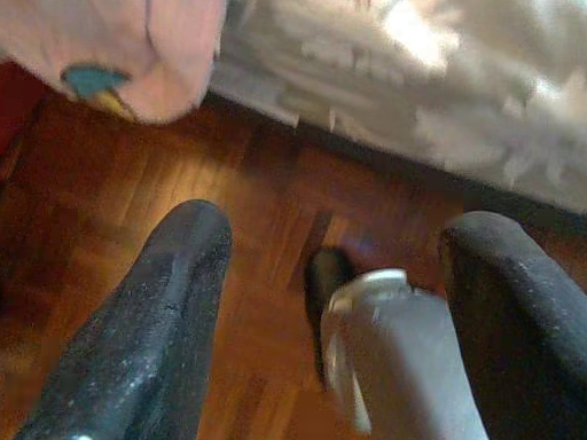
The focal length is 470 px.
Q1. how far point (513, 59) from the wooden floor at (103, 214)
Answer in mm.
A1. 577

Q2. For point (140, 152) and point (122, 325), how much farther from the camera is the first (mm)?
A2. 593

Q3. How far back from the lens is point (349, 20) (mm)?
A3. 249

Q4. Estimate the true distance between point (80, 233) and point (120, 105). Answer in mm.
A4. 351

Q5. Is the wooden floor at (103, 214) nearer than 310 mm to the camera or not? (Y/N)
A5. N.

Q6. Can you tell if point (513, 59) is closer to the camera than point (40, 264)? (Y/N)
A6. Y.

